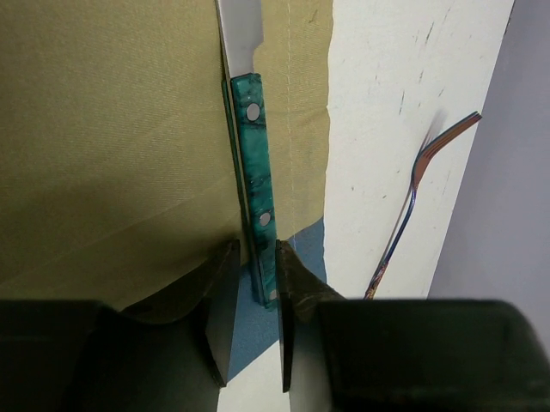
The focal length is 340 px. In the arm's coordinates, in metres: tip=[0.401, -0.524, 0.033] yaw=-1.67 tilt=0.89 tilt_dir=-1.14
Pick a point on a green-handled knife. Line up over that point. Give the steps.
Green-handled knife: at (239, 16)
Going straight down, the gripper lands at: (256, 247)
Error right in the image: about -0.002 m
Error up in the image: about 0.089 m
Image right, in the arm's axes = (cos(yaw), sin(yaw)) = (cos(-1.67), sin(-1.67)) = (-0.099, -0.995)
Image up, in the arm's axes = (-sin(yaw), cos(yaw)) = (0.995, -0.099)
Move = error right * image right + error up * image up = -0.002 * (-0.099, -0.995) + 0.089 * (0.995, -0.099) = (0.089, -0.007) m
New position = tip + move = (0.401, -0.524) + (0.089, -0.007) = (0.490, -0.531) m
Distance to move = sqrt(0.089^2 + (-0.007)^2) = 0.089 m
Lined up already (within 0.02 m)? 0.089 >= 0.02, so no
